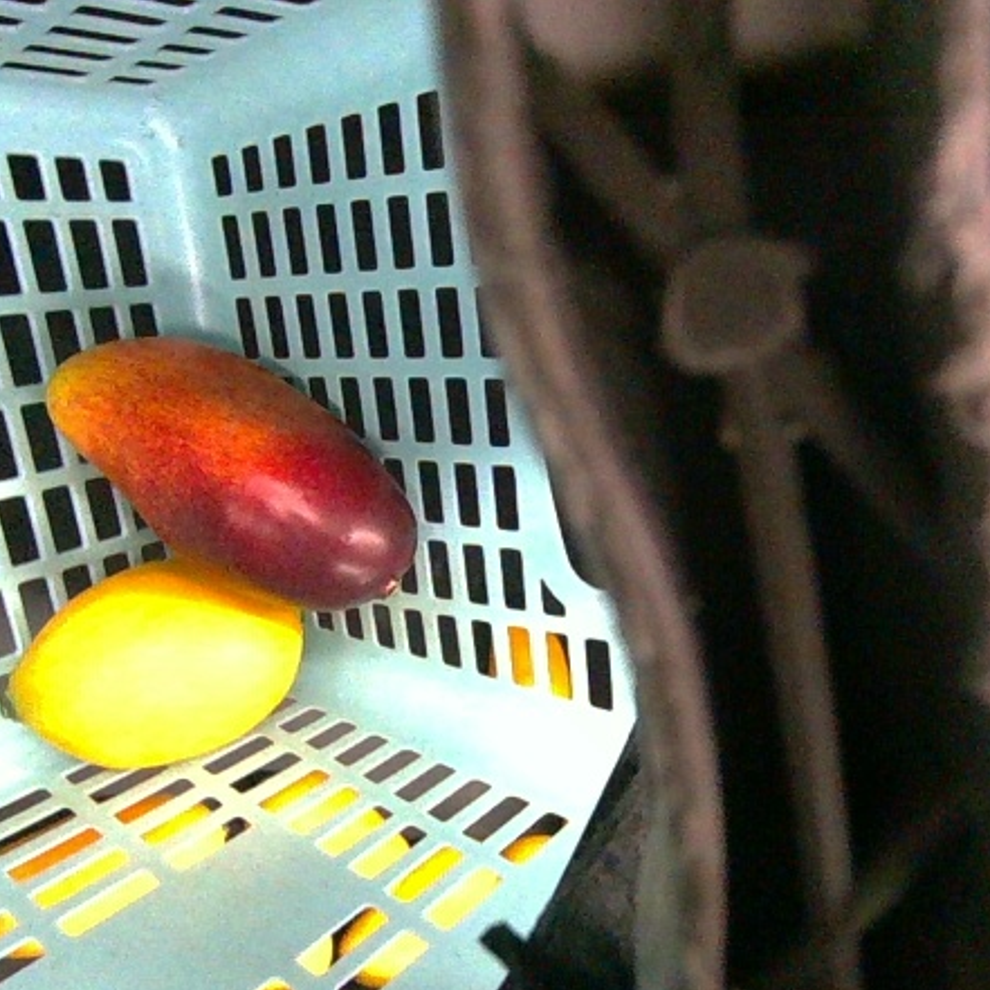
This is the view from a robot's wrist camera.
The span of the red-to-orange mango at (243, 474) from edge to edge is 2.4 in.
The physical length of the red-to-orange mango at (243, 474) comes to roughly 4.7 in.
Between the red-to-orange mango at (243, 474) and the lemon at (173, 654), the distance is 2.6 in.
